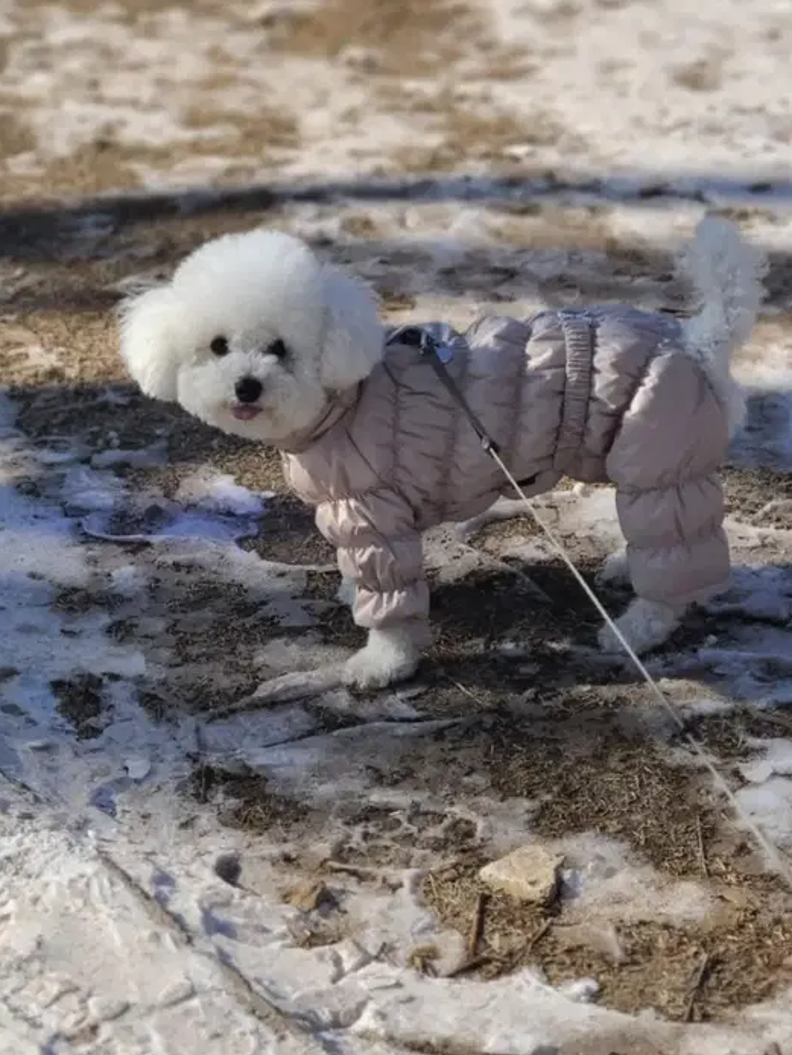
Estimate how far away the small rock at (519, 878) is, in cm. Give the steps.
Edges: (478, 874), (560, 874)
Actual span ~ 15.2 cm
Span in pixels = 560 - 478 = 82 px
Focal length ~ 1570 px
Depth = focal length * actual span / span in pixels = 1570 * 15.2 / 82 = 291.0 cm
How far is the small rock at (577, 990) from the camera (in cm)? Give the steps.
Edges: (559, 990), (599, 990)
Actual span ~ 6.8 cm
Span in pixels = 599 - 559 = 40 px
Depth = focal length * actual span / span in pixels = 1570 * 6.8 / 40 = 266.9 cm
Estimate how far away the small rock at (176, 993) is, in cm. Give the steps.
Edges: (156, 1009), (192, 981)
Actual span ~ 7.5 cm
Span in pixels = sqrt((192 - 156)**2 + (1009 - 981)**2) = 46 px
Depth = focal length * actual span / span in pixels = 1570 * 7.5 / 46 = 256.0 cm
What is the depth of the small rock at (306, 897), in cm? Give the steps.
Edges: (286, 897), (332, 897)
Actual span ~ 8.4 cm
Span in pixels = 332 - 286 = 46 px
Depth = focal length * actual span / span in pixels = 1570 * 8.4 / 46 = 286.7 cm
